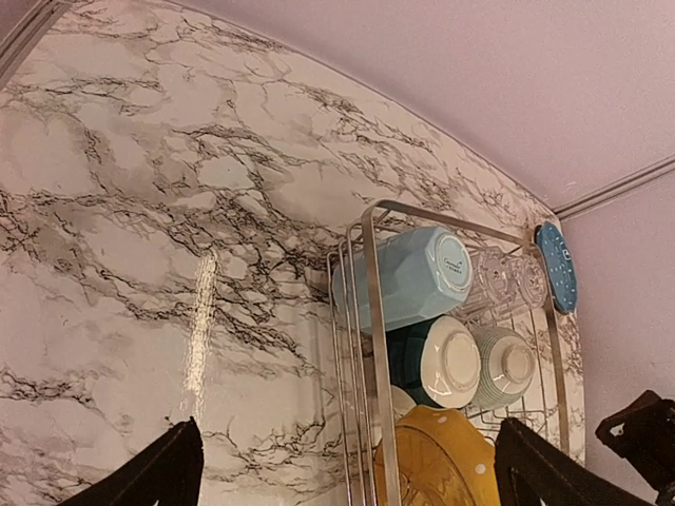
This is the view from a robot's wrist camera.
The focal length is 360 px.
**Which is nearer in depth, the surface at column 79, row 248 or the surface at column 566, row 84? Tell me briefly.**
The surface at column 79, row 248.

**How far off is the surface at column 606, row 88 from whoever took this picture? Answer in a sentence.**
The surface at column 606, row 88 sits about 0.467 meters away.

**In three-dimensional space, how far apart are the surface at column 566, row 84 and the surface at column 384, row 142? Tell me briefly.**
Roughly 0.356 meters.

